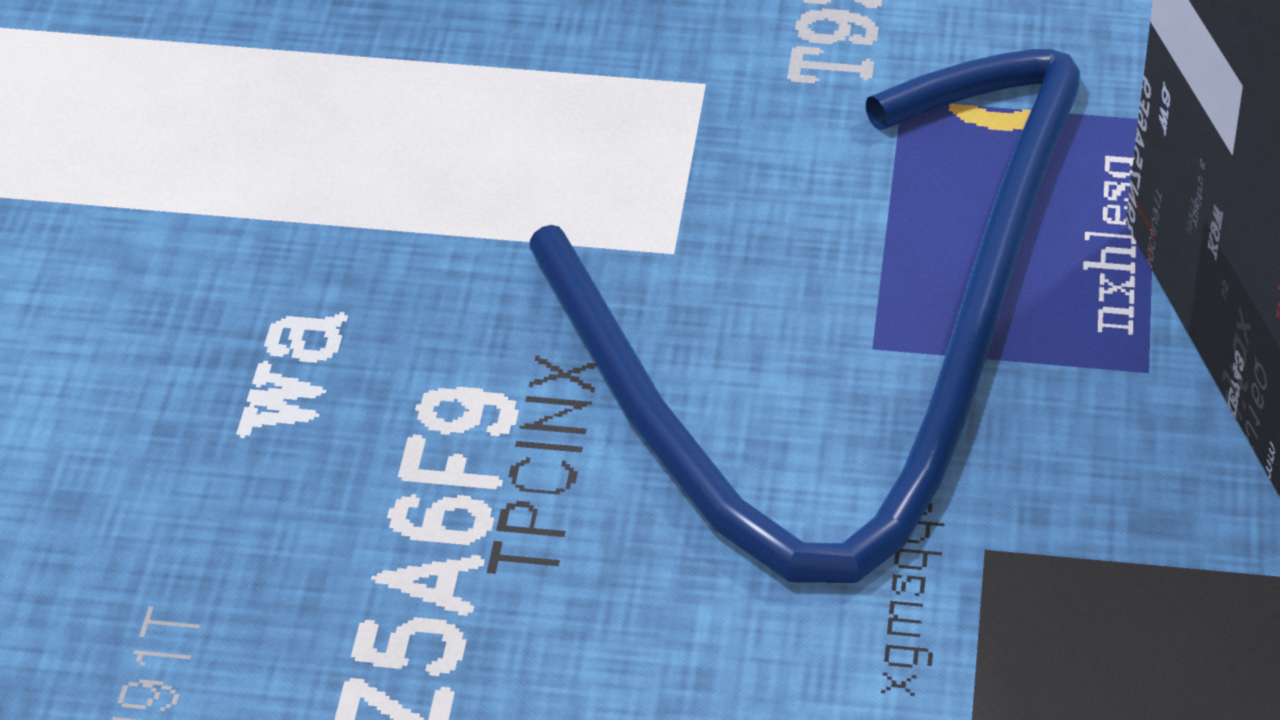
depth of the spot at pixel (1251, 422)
545 mm
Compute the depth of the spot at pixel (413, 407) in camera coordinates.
554 mm
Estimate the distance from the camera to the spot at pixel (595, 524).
534 mm
